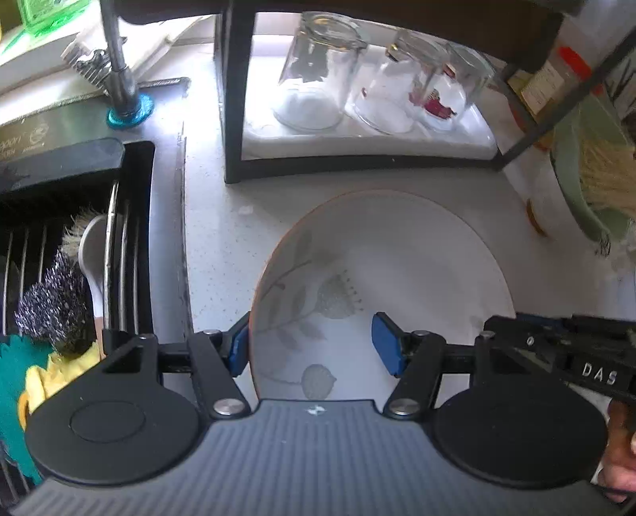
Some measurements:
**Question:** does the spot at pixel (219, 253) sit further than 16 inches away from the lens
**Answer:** Nope

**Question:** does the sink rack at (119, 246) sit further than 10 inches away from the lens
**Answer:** Nope

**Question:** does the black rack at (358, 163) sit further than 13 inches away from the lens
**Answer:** Nope

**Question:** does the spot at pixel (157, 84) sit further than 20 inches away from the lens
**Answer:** Nope

